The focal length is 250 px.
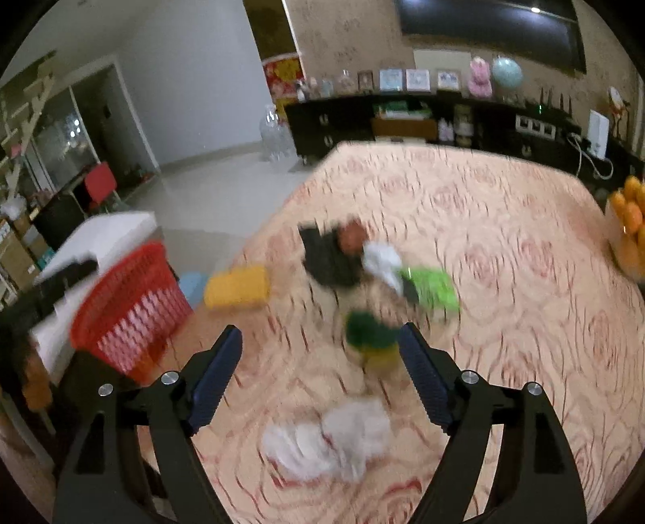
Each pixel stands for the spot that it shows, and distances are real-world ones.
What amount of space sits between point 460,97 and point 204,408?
4.408ft

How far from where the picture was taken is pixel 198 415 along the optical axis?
0.203 feet

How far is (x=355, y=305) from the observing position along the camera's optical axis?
0.808 ft

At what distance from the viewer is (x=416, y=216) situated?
327 millimetres

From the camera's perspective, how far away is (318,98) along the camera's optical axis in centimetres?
116.8

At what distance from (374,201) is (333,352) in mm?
247

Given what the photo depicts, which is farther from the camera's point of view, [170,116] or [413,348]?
[170,116]

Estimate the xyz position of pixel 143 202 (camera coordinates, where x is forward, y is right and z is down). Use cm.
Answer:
(217.7, -195.5, -70.1)

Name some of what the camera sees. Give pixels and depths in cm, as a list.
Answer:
- blue stool (194, 282): 50.7 cm

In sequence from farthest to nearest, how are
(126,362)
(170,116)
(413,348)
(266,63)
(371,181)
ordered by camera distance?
(170,116), (266,63), (371,181), (126,362), (413,348)

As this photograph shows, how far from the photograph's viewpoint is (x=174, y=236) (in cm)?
134.6

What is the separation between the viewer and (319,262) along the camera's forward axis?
0.24m

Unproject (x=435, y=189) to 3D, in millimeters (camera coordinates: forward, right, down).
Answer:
(367, 191, -126)

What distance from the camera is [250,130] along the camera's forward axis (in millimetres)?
2019

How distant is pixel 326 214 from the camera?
1.215ft

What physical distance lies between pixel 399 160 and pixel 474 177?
16.2 cm

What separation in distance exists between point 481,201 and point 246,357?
15.42 inches

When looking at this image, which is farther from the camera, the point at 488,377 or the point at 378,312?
the point at 378,312
